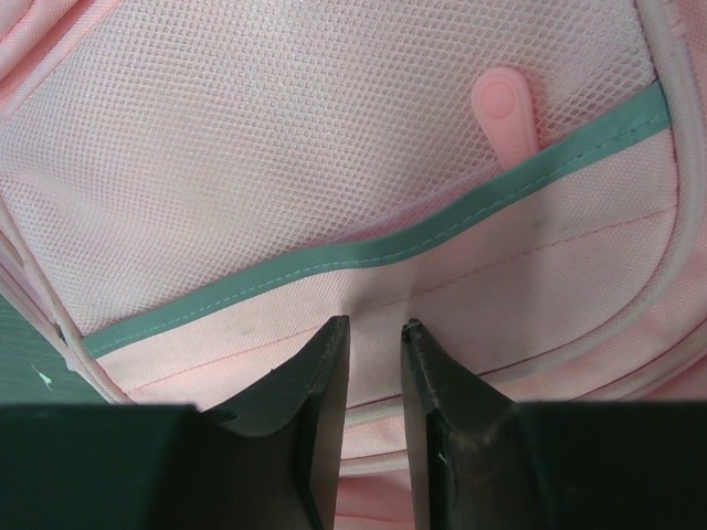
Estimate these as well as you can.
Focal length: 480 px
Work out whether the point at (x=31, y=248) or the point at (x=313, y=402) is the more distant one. the point at (x=31, y=248)
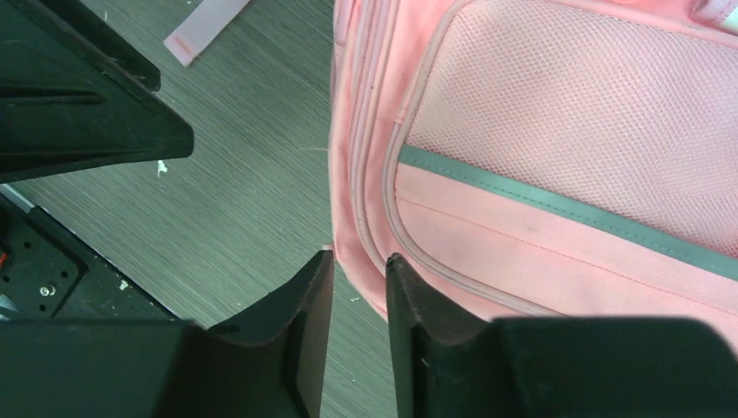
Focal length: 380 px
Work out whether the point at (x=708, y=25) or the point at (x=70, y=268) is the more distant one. the point at (x=70, y=268)
